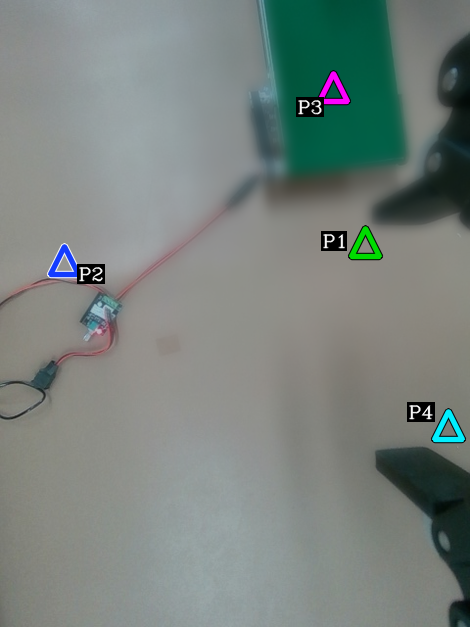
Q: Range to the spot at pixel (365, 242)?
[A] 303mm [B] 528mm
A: B
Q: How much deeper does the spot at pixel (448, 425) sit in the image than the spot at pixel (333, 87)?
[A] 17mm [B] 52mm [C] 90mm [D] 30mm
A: C
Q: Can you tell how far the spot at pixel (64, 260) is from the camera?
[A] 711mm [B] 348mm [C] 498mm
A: C
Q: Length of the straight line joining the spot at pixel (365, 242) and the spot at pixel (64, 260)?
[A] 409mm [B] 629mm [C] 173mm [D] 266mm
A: A
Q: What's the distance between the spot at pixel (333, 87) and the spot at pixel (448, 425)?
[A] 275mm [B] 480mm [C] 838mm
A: B
